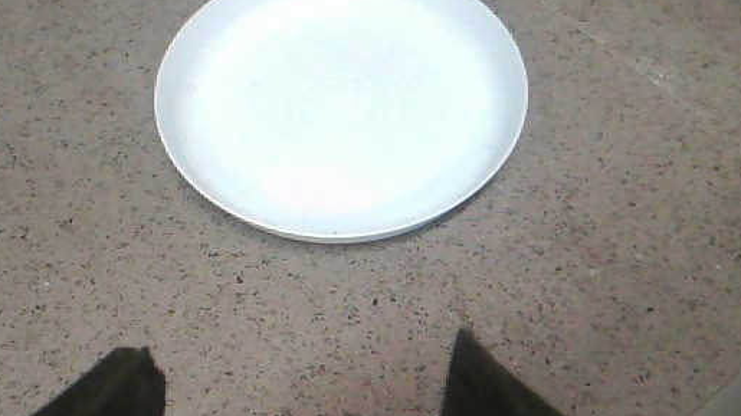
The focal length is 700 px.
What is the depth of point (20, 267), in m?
0.329
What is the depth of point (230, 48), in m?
0.387
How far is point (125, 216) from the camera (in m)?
0.341
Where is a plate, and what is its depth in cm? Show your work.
Position in the image: (343, 98)
Opposite edges: (154, 101), (527, 101)
Size in the image = 527 − 154 = 373 px
True size ≈ 18.2 cm
Depth = focal length × true size ÷ size in the image = 700 × 18.2 ÷ 373 = 34.2 cm
